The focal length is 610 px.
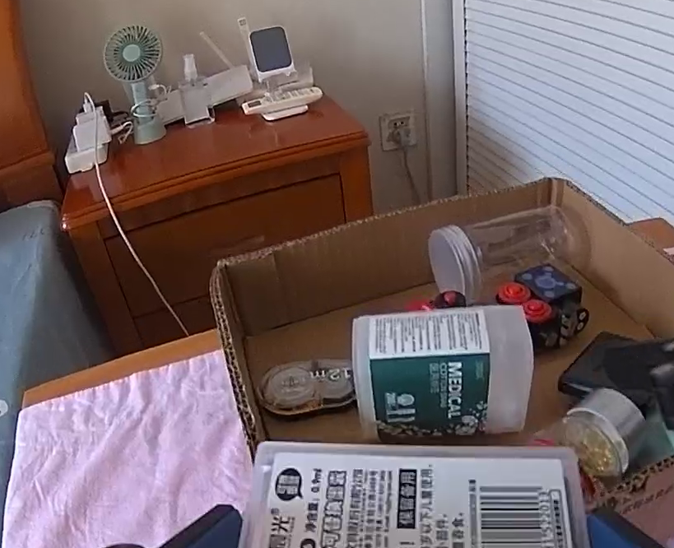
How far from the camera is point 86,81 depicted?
1.091 meters

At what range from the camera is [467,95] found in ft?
4.255

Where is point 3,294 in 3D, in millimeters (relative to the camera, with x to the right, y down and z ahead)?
(-439, 11, 722)

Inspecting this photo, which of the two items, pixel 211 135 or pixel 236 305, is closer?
pixel 236 305

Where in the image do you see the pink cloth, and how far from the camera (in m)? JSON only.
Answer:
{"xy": [118, 450], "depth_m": 0.355}

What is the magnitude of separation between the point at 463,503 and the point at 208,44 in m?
1.180

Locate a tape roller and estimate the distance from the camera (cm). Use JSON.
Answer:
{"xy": [304, 383], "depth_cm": 34.5}

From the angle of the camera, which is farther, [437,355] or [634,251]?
[634,251]

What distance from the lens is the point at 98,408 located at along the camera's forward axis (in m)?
0.392

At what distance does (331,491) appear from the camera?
0.142 meters

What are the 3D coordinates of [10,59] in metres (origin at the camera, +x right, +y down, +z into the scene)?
(-0.542, -0.369, 0.869)

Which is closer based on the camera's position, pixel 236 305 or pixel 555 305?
pixel 555 305

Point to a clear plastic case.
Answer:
[413, 541]

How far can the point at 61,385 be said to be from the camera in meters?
0.419

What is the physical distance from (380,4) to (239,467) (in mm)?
1133

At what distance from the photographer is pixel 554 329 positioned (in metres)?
0.345

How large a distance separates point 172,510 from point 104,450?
7.3cm

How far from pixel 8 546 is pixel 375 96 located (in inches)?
47.13

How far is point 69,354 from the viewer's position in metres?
0.760

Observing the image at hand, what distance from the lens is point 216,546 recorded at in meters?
0.121
